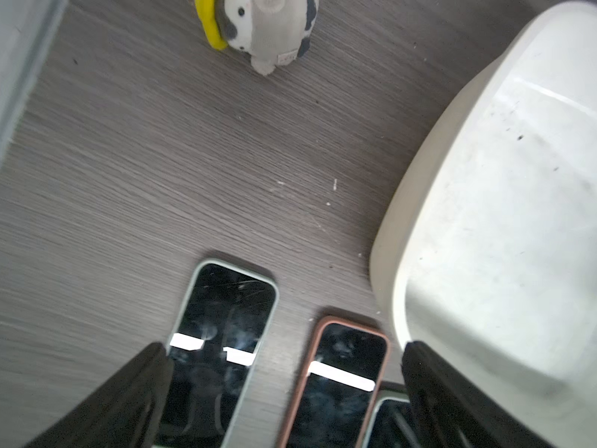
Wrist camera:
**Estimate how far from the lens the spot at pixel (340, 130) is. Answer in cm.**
The depth is 22.8 centimeters.

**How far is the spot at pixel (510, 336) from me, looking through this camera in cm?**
It's about 28.6 centimeters away.

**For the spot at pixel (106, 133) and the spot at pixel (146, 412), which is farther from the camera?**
The spot at pixel (106, 133).

